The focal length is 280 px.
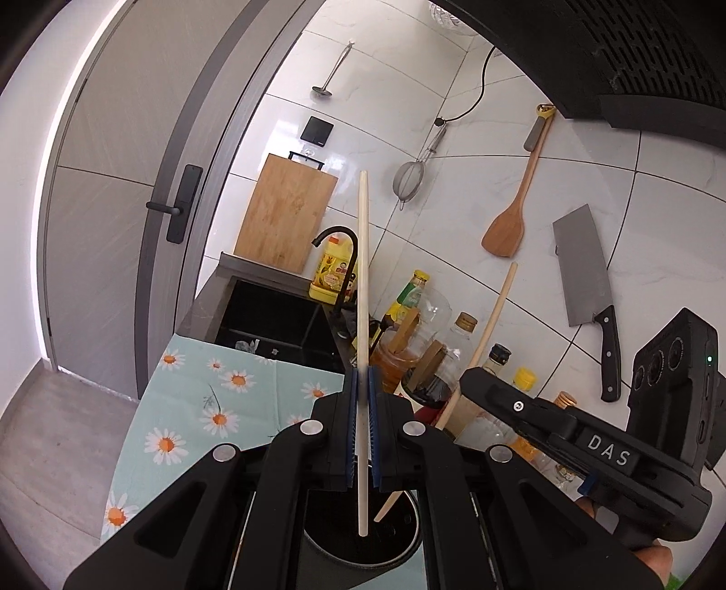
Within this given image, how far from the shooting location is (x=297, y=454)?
0.066 metres

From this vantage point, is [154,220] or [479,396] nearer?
[479,396]

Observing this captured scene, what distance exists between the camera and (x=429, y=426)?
0.079 meters

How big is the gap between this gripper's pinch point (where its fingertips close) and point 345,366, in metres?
0.534

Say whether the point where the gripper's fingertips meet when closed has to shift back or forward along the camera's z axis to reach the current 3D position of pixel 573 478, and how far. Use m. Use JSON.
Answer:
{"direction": "forward", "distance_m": 0.090}

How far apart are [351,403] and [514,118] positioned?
744mm

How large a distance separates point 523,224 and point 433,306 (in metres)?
0.241

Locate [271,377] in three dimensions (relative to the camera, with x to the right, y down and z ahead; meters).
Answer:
(-0.177, 0.140, 0.498)

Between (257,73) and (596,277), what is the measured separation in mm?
1066

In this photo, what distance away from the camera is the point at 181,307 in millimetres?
920

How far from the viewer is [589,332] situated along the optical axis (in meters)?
0.300

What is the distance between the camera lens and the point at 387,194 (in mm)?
960

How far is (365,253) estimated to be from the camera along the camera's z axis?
0.134m

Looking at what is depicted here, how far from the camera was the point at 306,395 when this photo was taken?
49.9 cm

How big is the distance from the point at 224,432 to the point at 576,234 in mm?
602

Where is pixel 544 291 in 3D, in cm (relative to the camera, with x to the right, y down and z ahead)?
(29.2, -2.1, 38.9)

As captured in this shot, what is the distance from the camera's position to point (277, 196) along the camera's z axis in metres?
0.840

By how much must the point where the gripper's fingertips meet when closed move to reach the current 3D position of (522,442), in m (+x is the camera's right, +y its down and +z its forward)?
(0.182, 0.125, 0.126)

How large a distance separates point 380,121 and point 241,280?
72.6cm

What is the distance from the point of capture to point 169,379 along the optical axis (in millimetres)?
361

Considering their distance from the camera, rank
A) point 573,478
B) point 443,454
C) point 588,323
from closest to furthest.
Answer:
point 443,454, point 573,478, point 588,323

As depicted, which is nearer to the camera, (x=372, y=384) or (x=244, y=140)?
(x=372, y=384)

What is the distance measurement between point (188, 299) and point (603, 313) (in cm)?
117.7

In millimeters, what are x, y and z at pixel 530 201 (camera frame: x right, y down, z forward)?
(318, -195, 444)

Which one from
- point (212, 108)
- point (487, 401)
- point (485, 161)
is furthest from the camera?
point (212, 108)

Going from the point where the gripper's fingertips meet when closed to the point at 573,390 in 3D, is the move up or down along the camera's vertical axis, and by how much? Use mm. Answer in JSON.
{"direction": "down", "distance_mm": 87}

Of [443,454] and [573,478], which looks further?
[573,478]
